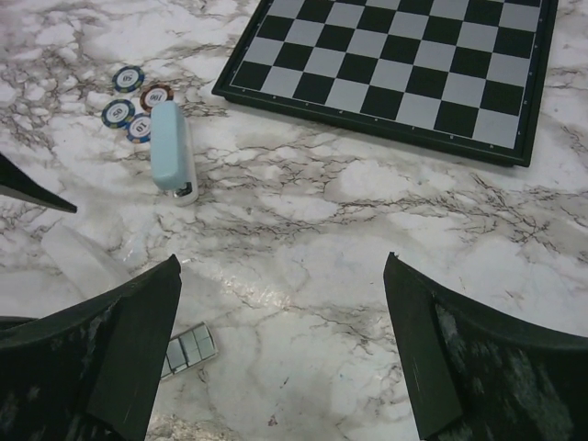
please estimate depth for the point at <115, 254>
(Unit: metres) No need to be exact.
0.35
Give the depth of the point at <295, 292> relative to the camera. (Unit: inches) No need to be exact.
12
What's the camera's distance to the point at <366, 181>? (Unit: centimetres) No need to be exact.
35
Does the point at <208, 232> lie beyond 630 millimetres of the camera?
no
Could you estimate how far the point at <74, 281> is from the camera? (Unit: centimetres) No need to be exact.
30
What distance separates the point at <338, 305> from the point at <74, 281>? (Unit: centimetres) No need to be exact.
22
